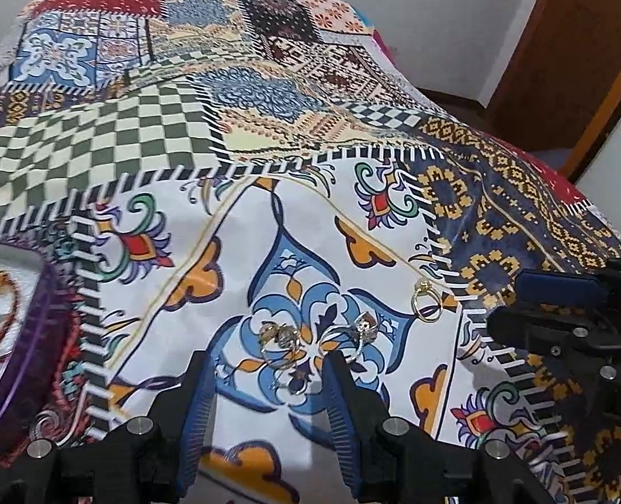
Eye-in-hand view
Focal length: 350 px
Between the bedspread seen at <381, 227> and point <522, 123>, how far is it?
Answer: 2.016 meters.
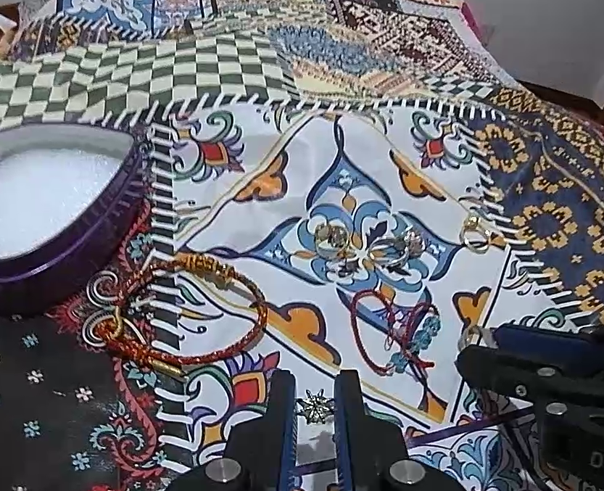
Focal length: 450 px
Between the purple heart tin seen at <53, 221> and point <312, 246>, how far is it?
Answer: 0.126 meters.
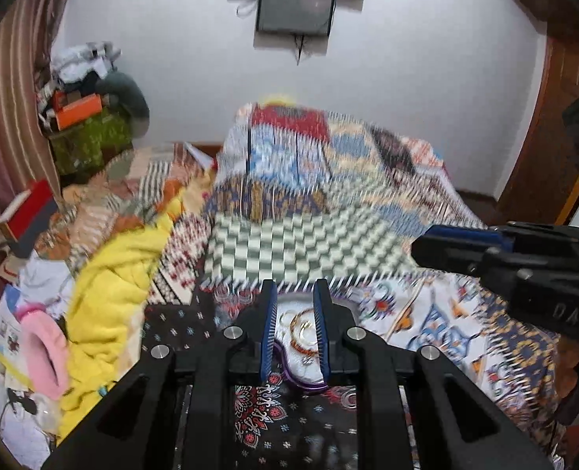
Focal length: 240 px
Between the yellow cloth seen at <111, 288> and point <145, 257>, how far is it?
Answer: 0.077 meters.
